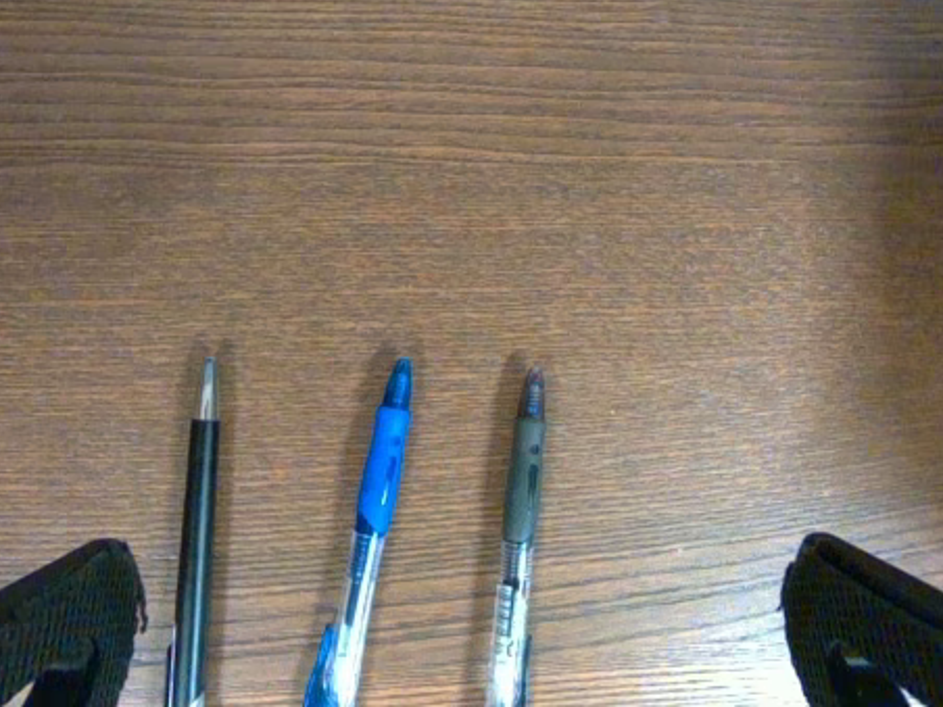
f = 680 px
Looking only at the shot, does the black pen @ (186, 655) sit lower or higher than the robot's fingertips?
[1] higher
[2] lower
[2] lower

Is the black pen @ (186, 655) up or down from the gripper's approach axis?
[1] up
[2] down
[2] down

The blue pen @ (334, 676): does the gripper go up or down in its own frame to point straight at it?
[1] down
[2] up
[1] down

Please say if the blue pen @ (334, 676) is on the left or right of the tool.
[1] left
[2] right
[1] left

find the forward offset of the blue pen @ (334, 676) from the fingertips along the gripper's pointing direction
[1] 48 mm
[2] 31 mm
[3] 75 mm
[3] 75 mm

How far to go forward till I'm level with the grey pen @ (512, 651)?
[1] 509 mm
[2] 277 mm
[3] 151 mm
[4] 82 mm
[4] 82 mm

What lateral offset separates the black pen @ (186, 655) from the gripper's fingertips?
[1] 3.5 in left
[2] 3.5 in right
[1] 3.5 in left

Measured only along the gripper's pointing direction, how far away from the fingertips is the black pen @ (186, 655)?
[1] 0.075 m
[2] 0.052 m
[1] 0.075 m

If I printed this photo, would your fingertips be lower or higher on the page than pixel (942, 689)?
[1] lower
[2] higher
[2] higher

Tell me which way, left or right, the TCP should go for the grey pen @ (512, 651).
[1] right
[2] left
[1] right

